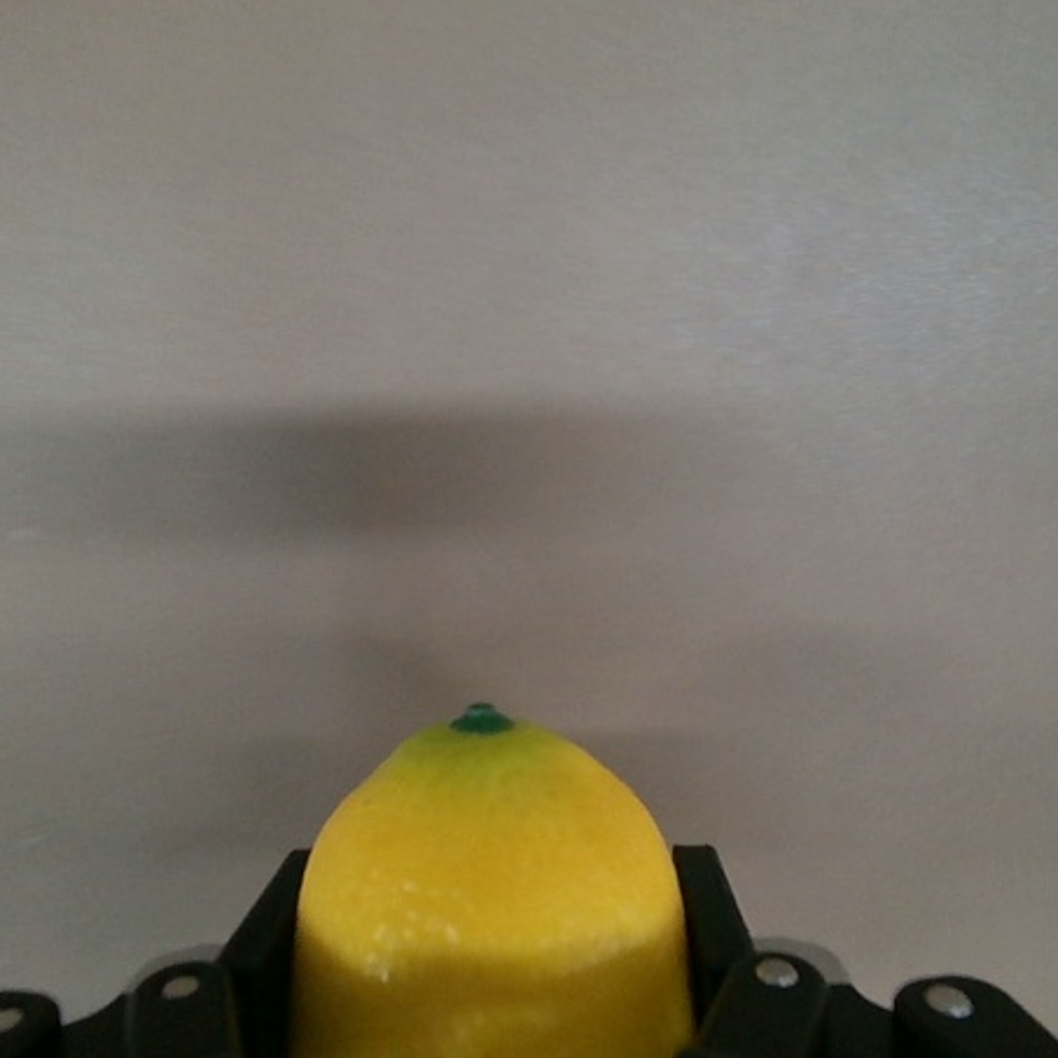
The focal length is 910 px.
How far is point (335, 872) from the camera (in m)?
0.123
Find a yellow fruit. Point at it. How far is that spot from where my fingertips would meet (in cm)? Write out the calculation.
Where the fingertips would meet: at (502, 886), depth ~ 16.4 cm
Yellow fruit: at (491, 928), depth ~ 11.2 cm
Ahead = object depth - fingertip depth = 11.2 - 16.4 = -5.2 cm
Right of the fingertips ~ 0.2 cm
Down from the fingertips ~ -1.4 cm
Straight-line distance = sqrt(ahead**2 + right**2 + down**2) = sqrt((-5.2)**2 + 0.2**2 + (-1.4)**2) = 5.4 cm
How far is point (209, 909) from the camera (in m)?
0.235
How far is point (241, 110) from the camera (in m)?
0.193
